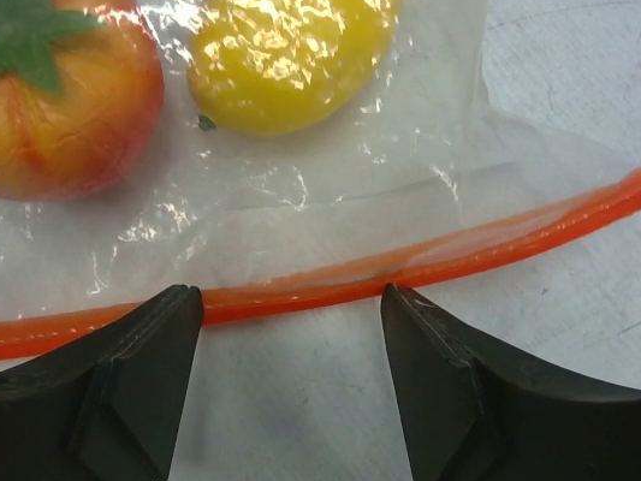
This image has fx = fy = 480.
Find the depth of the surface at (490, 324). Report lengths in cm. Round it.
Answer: 18 centimeters, roughly.
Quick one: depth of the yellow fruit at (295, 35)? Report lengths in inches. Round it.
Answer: 6 inches.
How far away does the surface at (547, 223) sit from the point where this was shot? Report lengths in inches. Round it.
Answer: Roughly 7 inches from the viewpoint.
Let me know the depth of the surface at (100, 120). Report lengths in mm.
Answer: Somewhere near 129 millimeters.
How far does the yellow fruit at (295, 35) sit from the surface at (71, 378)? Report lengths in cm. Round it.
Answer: 12 centimeters or so.
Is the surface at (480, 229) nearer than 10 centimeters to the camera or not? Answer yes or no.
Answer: No
